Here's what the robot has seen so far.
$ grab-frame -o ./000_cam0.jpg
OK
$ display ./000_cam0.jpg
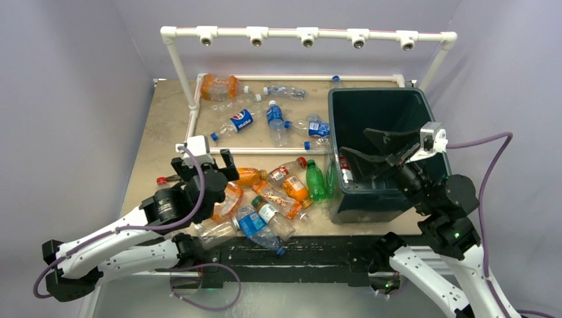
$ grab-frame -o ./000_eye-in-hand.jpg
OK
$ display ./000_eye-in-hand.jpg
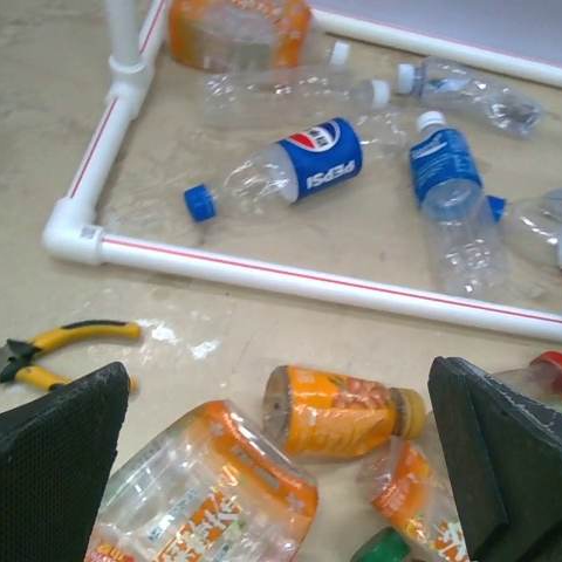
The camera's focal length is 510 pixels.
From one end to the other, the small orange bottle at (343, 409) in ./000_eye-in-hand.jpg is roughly 12.1 cm.
